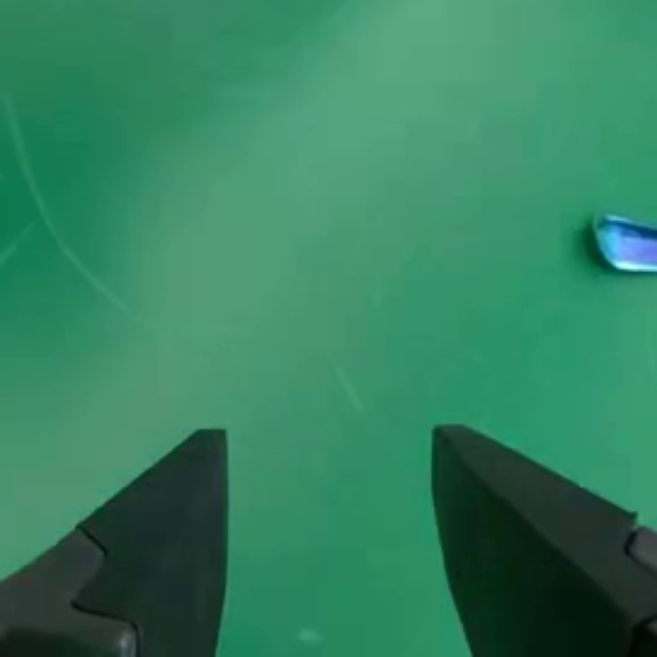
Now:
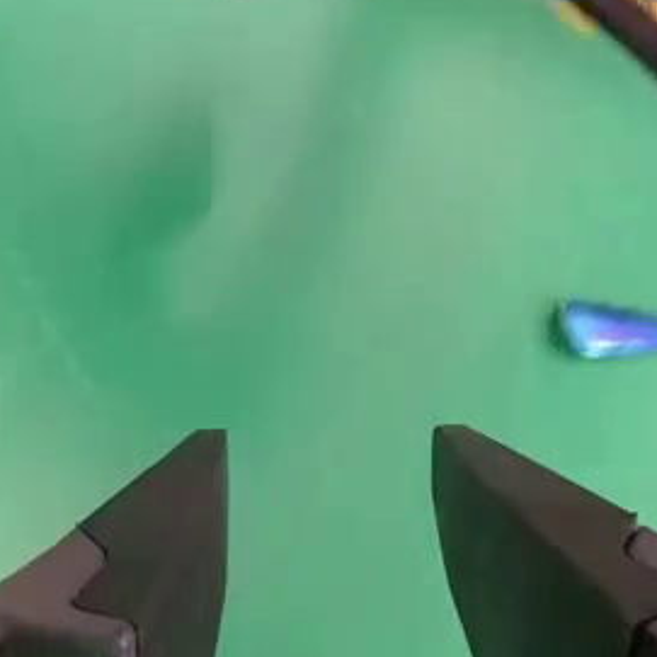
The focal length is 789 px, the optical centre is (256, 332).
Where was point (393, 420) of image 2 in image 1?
[415, 333]
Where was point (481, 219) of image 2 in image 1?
[513, 124]
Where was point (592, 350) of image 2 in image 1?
[627, 264]
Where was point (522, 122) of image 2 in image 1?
[560, 22]
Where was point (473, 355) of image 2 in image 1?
[501, 268]
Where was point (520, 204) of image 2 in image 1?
[554, 110]
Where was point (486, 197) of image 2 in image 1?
[519, 100]
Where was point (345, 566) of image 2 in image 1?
[360, 484]
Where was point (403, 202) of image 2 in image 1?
[431, 101]
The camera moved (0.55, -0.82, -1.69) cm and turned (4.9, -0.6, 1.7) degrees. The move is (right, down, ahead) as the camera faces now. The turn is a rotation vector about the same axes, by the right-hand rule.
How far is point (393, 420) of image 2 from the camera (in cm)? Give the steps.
Match in image 1: (415, 333)
Lens distortion: small
Corrected for the turn = (415, 333) rotated by (-4.9, 0.6, -1.7) degrees = (425, 396)
Parallax in x = 425 - 393 = 32 px
Pixels from centre = 425 - 256 = 169 px
Depth = (focal length * move right - pixels from centre * move ahead) / parallax = (789 * 0.55 - 169 * (-1.69)) / 32 = (433.95 - (-285.61)) / 32 = 719.56 / 32 = 22.5 cm
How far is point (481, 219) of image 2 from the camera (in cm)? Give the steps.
Match in image 1: (513, 124)
Lens distortion: small
Corrected for the turn = (513, 124) rotated by (-4.9, 0.6, -1.7) degrees = (512, 187)
Parallax in y = 187 - 219 = -32 px
Pixels from centre = 187 - 332 = -145 px
Depth = (focal length * move down - pixels from centre * move ahead) / parallax = (789 * (-0.82) - (-145) * (-1.69)) / (-32) = (-646.98 - 245.05) / (-32) = -892.03 / (-32) = 27.9 cm
